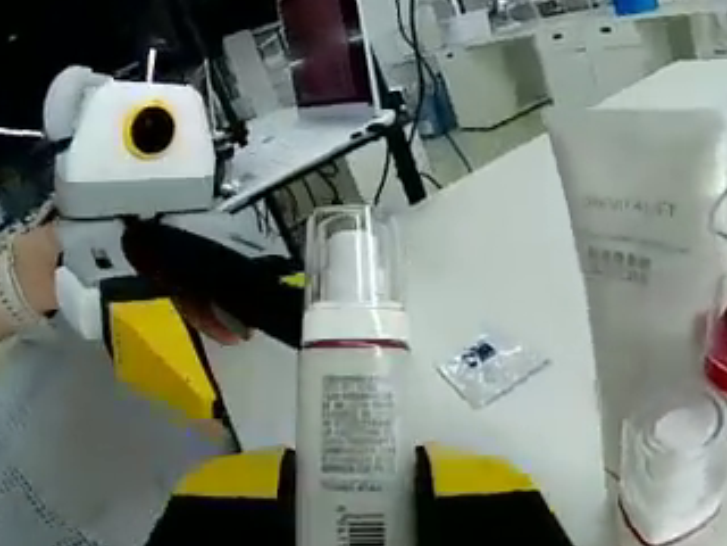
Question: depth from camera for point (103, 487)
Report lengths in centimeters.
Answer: approx. 22.4 centimeters

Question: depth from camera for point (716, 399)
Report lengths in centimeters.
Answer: approx. 9.7 centimeters

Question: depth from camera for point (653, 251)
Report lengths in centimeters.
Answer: approx. 11.8 centimeters

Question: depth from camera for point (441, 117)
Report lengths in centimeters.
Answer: approx. 368.4 centimeters

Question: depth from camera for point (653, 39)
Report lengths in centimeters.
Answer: approx. 206.7 centimeters

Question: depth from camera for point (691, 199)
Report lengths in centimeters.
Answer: approx. 10.1 centimeters

